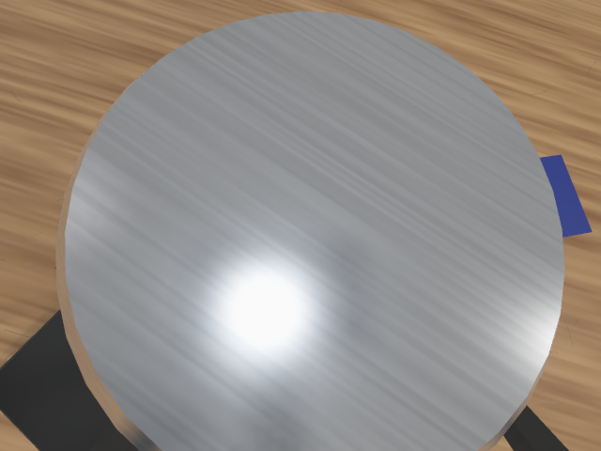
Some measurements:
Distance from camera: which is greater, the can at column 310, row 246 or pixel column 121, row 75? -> pixel column 121, row 75
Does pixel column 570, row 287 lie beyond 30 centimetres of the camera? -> no
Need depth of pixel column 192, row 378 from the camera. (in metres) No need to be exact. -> 0.03 metres
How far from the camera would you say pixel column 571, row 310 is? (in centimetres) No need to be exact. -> 15 centimetres
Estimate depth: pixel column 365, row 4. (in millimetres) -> 186 millimetres
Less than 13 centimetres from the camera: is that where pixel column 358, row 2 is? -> no
